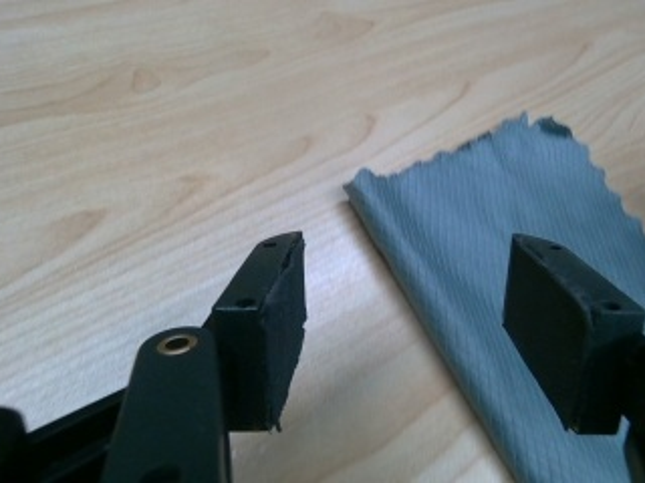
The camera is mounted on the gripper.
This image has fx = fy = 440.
Between the spot at pixel (369, 135) and the spot at pixel (23, 359), the one lying at greater depth is the spot at pixel (369, 135).
Straight-line distance, the spot at pixel (37, 409) to the spot at pixel (625, 141): 11 in.
The distance from the camera to the spot at pixel (9, 345) is 5 in.
